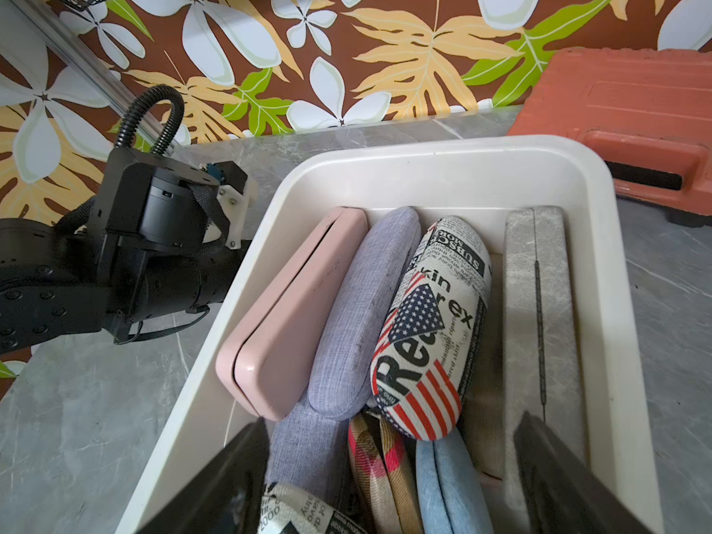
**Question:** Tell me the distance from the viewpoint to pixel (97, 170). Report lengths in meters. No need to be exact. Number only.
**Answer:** 0.70

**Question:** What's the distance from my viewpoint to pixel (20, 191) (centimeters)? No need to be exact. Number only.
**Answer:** 60

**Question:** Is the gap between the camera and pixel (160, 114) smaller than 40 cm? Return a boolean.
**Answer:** false

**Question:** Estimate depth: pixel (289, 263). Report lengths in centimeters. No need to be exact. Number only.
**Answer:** 23

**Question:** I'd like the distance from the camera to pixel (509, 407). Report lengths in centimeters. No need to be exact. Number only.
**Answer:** 15

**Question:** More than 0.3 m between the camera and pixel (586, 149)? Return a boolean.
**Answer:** false

